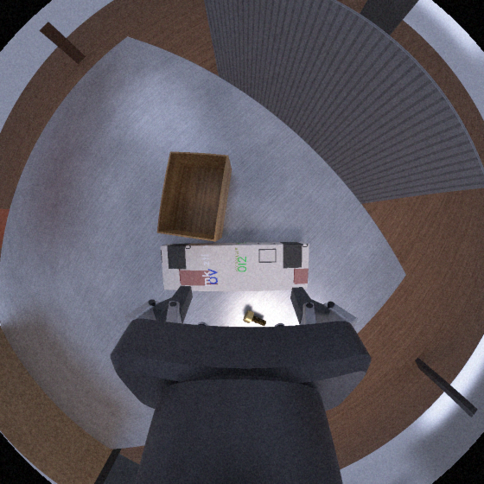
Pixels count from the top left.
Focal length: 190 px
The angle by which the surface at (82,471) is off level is 90 degrees.
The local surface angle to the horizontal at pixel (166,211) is 90 degrees.
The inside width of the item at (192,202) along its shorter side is 6.6 cm.
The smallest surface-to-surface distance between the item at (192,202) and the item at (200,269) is 0.7 cm.
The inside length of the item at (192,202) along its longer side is 9.2 cm.
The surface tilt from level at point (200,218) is 0 degrees.
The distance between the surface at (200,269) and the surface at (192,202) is 9.3 cm.
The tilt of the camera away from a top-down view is 5 degrees.
